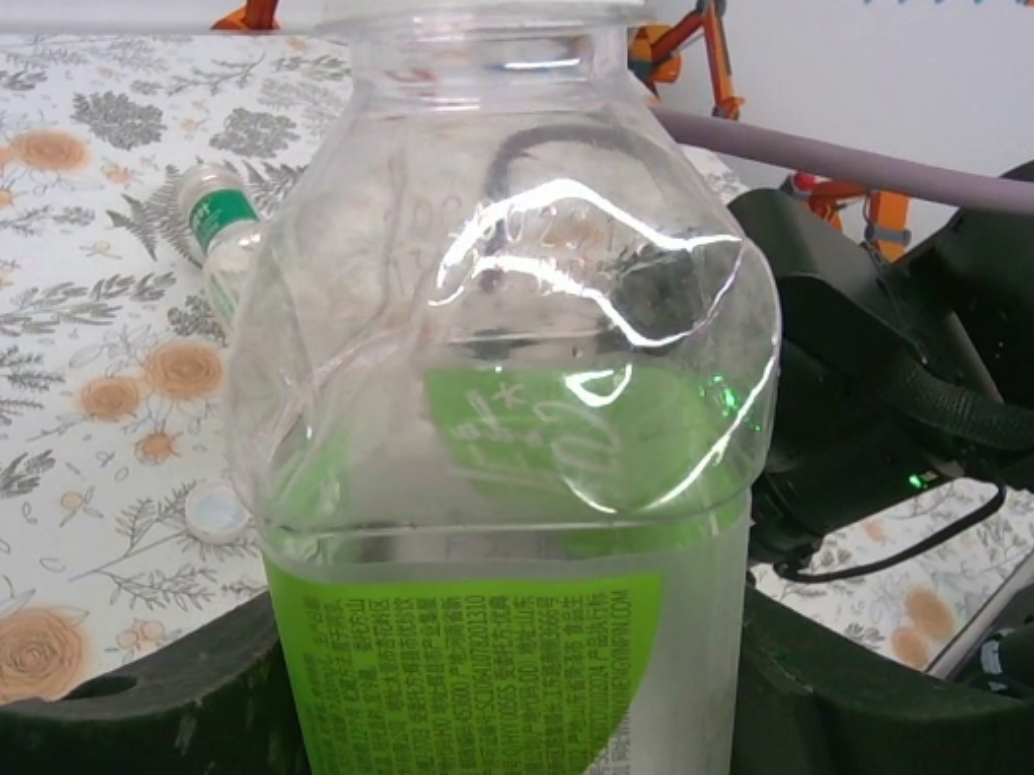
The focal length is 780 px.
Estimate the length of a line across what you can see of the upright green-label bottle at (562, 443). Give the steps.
Real span ≈ 5.6 cm
Edges: (229, 443), (766, 443)
Span in the image = 766 - 229 = 537 px
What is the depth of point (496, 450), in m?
0.069
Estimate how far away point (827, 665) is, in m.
0.080
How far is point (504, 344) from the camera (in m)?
0.071
